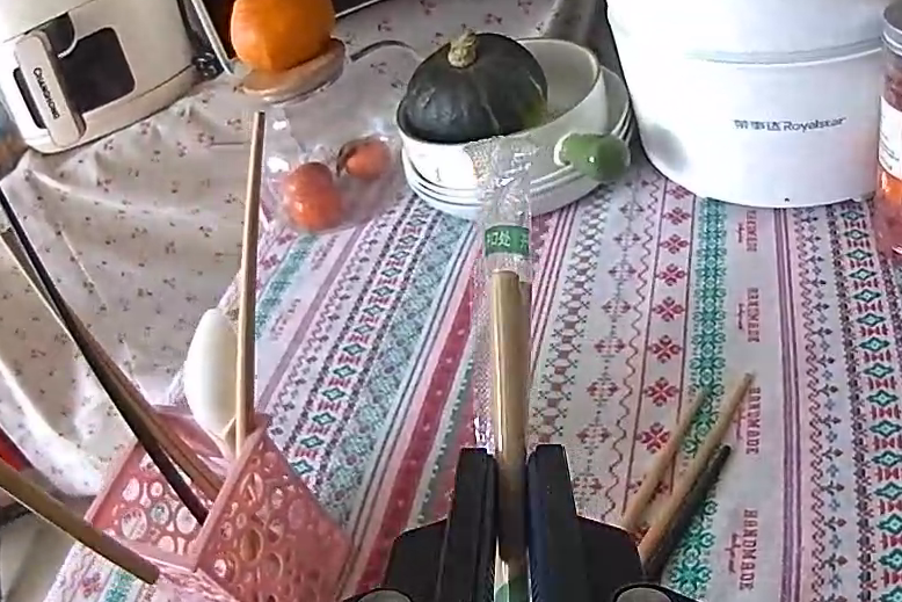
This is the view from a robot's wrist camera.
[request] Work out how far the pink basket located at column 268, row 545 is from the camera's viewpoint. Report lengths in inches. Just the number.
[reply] 10.9
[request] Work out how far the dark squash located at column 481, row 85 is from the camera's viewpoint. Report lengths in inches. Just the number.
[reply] 18.0
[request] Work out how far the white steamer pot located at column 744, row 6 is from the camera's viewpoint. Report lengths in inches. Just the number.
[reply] 13.2
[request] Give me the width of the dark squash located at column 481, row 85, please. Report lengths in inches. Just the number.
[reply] 3.7
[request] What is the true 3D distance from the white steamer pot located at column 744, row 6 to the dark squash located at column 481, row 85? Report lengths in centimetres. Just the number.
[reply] 18.6
